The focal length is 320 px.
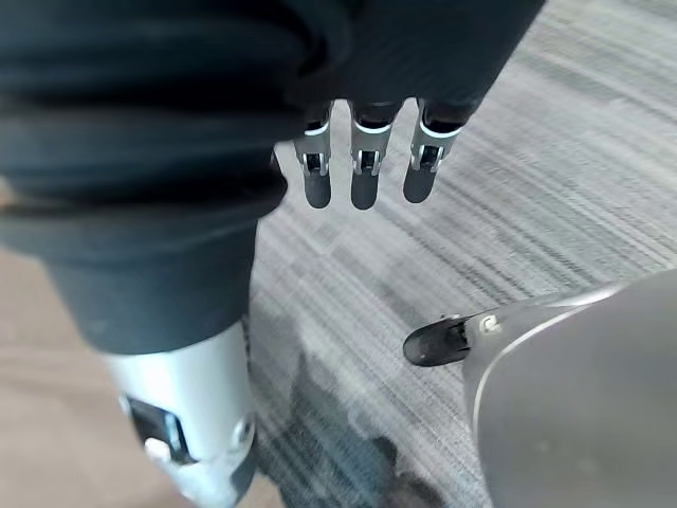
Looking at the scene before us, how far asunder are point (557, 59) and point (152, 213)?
87.8cm

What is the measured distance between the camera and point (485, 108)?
663mm

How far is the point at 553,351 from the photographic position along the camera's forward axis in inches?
6.74

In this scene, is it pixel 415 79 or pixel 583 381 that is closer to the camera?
pixel 415 79

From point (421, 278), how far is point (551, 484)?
1.407 ft

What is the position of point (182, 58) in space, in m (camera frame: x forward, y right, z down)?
(0.045, -0.021, -0.029)

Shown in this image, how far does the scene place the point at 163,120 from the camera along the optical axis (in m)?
0.05

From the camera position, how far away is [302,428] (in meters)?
0.58

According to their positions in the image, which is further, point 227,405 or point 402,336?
point 402,336

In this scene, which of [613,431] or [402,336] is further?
[402,336]

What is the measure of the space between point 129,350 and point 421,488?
57.9 cm

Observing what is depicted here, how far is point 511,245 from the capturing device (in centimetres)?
55.7

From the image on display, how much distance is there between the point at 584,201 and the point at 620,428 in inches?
21.34

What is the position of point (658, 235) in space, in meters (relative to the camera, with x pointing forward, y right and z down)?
(0.506, 0.528, -0.050)

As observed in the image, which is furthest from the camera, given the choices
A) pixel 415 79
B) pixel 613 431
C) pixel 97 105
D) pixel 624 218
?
pixel 624 218

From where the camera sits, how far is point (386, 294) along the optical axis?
1.946 feet

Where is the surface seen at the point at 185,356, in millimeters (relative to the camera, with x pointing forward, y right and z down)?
(73, -33, 20)

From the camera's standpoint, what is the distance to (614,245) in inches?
20.43

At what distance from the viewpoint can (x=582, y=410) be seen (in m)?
0.15

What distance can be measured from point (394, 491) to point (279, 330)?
0.33m

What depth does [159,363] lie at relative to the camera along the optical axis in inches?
2.83

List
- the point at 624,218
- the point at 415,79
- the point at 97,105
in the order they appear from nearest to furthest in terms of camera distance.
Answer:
the point at 97,105, the point at 415,79, the point at 624,218

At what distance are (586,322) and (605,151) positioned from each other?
585 mm
